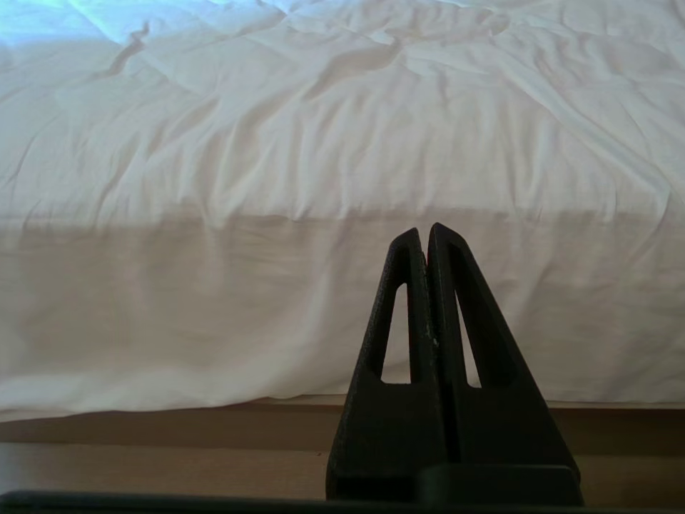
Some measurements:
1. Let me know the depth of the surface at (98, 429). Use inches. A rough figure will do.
33 in
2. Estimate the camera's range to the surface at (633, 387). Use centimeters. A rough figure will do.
42 cm
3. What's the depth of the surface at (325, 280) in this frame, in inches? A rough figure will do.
15 in
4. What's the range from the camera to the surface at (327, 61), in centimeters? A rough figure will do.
47 cm
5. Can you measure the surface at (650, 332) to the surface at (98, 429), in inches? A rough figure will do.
34 in
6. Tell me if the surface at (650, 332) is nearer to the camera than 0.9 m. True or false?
true
